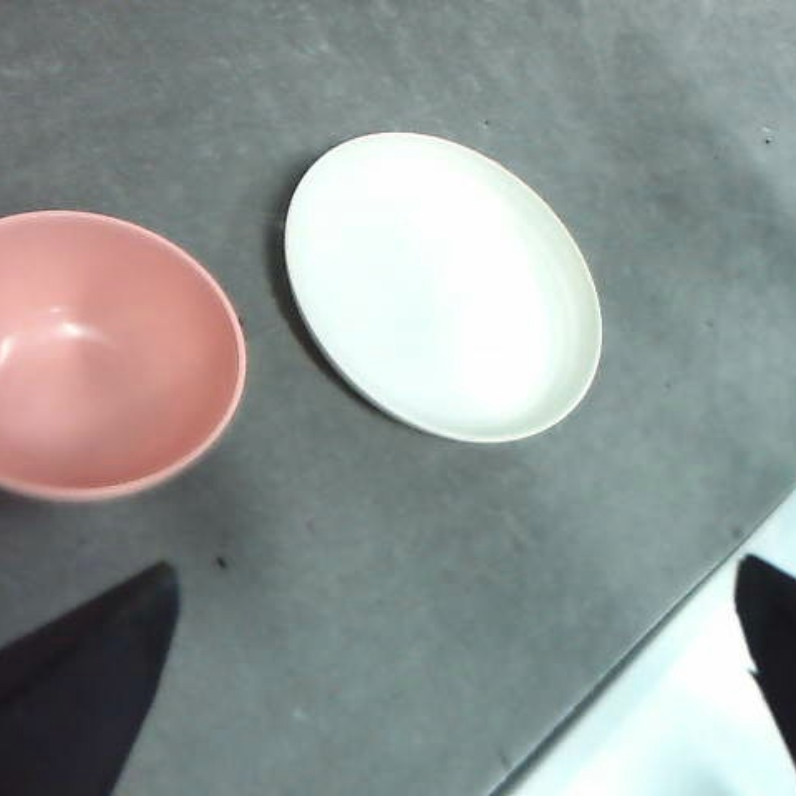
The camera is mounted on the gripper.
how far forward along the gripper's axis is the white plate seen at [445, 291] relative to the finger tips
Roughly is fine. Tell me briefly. Roughly 341 mm.
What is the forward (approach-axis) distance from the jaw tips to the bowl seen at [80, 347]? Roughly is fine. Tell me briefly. About 222 mm along the axis.
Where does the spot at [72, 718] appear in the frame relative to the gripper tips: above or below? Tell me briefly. In the frame, the spot at [72, 718] is below the gripper tips.
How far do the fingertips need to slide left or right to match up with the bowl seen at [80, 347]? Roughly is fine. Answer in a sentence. My estimate is 172 mm to the left.
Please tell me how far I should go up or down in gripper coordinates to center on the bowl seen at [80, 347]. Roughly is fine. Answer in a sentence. You'd move 26 mm down.
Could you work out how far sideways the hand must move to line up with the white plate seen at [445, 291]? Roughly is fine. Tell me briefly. Close to 10 mm to the left.
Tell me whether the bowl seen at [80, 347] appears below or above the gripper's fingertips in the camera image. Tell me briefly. The bowl seen at [80, 347] appears above the gripper's fingertips in the camera image.
